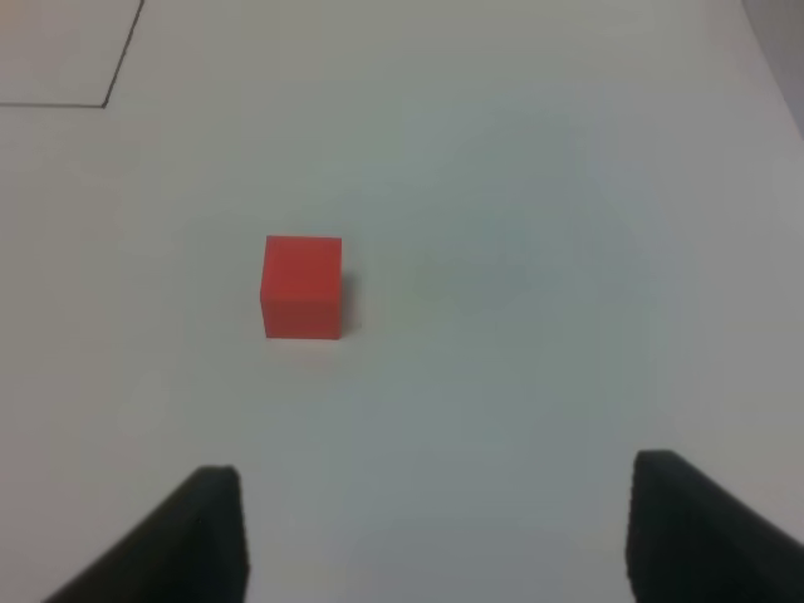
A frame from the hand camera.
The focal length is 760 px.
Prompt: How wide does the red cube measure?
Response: The red cube is approximately 0.041 metres in width.

